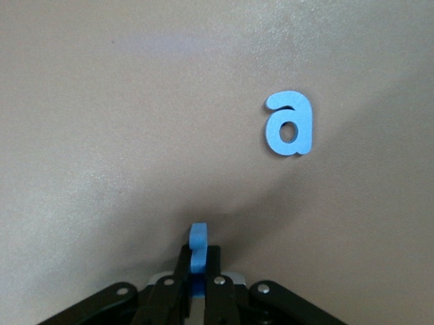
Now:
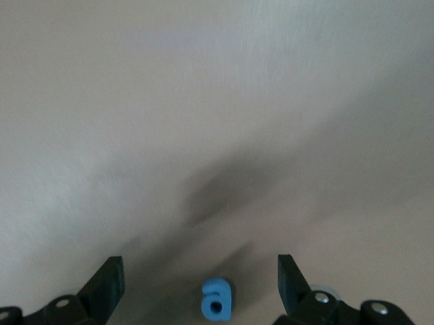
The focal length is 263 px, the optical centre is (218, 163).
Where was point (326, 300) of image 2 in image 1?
on the gripper
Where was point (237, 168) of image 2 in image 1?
out of view
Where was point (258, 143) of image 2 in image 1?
out of view
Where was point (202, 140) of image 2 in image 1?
out of view
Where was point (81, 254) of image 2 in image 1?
[89, 72]
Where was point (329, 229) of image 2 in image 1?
out of view
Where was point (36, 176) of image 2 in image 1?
out of view
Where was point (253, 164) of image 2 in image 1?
out of view
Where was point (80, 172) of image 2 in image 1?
out of view
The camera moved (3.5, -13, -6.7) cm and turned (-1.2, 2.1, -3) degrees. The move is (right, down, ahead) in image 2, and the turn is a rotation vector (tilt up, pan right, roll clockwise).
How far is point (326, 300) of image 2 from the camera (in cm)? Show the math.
In image 1: it moves with the camera, so can't triangulate
Estimated depth ≈ 10.1 cm
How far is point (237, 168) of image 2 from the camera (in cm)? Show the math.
In image 1: out of view, so can't triangulate
Estimated depth ≈ 19.2 cm
